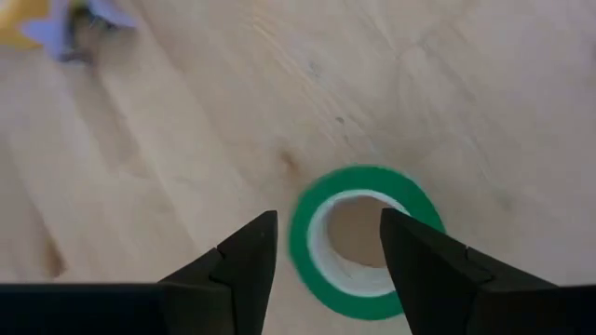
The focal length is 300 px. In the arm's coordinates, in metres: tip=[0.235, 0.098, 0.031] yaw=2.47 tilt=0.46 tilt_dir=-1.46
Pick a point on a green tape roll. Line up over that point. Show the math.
Green tape roll: at (365, 243)
Spot straight below the gripper: (346, 205)
Gap right in the picture ≈ 0.009 m
Gap up in the picture ≈ -0.017 m
Picture right, in the arm's axes = (cos(yaw), sin(yaw)) = (cos(2.47), sin(2.47)) = (-0.783, 0.622)
Picture up, in the arm's axes = (-sin(yaw), cos(yaw)) = (-0.622, -0.783)
Move = gap right × picture right + gap up × picture up = 0.009 × (-0.783, 0.622) + (-0.017) × (-0.622, -0.783) = (0.004, 0.019) m
New position = tip + move = (0.235, 0.098) + (0.004, 0.019) = (0.239, 0.117) m
Distance to move = √(0.004² + 0.019²) = 0.019 m
Lined up already (within 0.02 m)? 0.019 < 0.02, so yes
